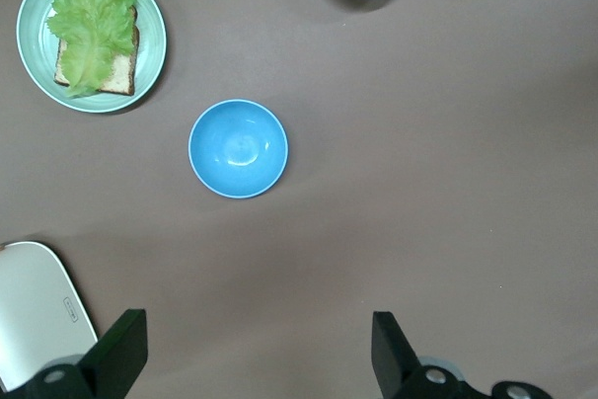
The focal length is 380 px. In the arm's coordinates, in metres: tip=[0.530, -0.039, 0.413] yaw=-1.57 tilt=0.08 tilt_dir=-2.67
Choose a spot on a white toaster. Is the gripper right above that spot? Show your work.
White toaster: pixel (21, 310)
Where the gripper would land: (268, 177)
Gap right in the picture ≈ -0.307 m
Gap up in the picture ≈ -0.143 m
Picture right, in the arm's axes = (cos(yaw), sin(yaw)) = (cos(-1.57), sin(-1.57)) = (0.001, -1.000)
Picture up, in the arm's axes = (-sin(yaw), cos(yaw)) = (1.000, 0.001)
Move = gap right * picture right + gap up * picture up = -0.307 * (0.001, -1.000) + (-0.143) * (1.000, 0.001) = (-0.143, 0.307) m
Goal = tip + move = (0.530, -0.039) + (-0.143, 0.307) = (0.387, 0.268) m
Distance to move = sqrt((-0.143)^2 + 0.307^2) = 0.339 m
Lined up (within 0.02 m)? 0.339 >= 0.02, so no
